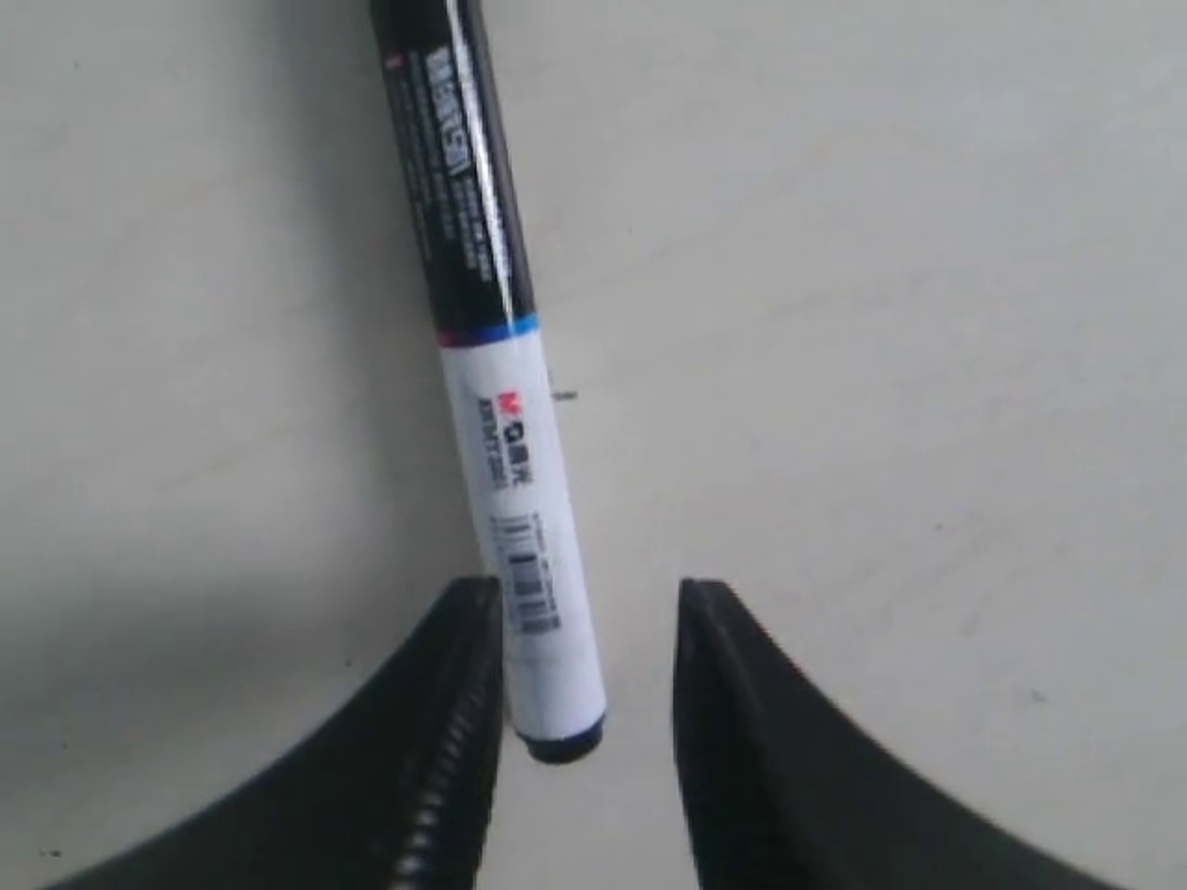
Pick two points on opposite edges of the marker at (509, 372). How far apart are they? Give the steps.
True size ≈ 1.4 cm
Opposite edges: (447, 385), (545, 366)
Size in pixels = √((545 − 447)² + (385 − 366)²) = 100 px
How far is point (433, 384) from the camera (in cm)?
14.0
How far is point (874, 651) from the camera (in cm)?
15.7
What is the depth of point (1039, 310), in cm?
14.5
